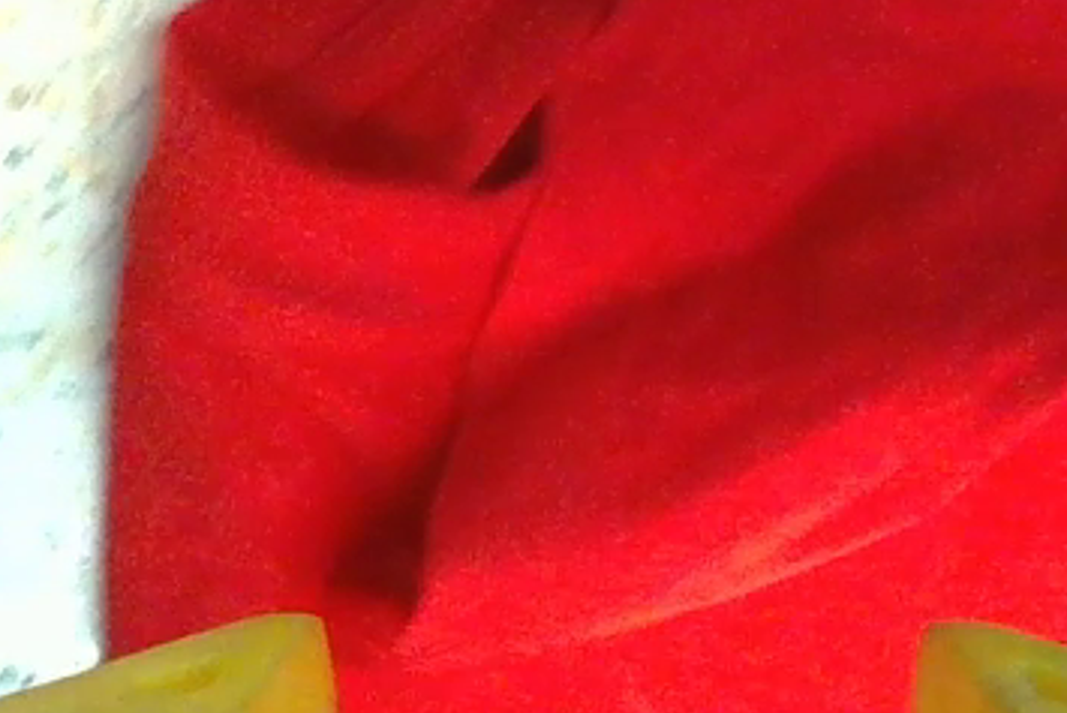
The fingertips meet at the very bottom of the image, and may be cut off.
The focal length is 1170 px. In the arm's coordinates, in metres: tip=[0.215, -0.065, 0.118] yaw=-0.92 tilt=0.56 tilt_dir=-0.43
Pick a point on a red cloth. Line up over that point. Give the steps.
Red cloth: at (996, 194)
Going straight down, the gripper lands at: (307, 356)
Error right in the image ≈ 0.137 m
Error up in the image ≈ 0.015 m
Image right, in the arm's axes = (cos(yaw), sin(yaw)) = (cos(-0.92), sin(-0.92)) = (0.606, -0.796)
Image up, in the arm's axes = (-sin(yaw), cos(yaw)) = (0.796, 0.606)
Move = error right * image right + error up * image up = 0.137 * (0.606, -0.796) + 0.015 * (0.796, 0.606) = (0.095, -0.100) m
Goal = tip + move = (0.215, -0.065) + (0.095, -0.100) = (0.310, -0.165) m
Distance to move = sqrt(0.095^2 + (-0.100)^2) = 0.138 m
Lined up before moving (within 0.02 m)? 0.138 >= 0.02, so no
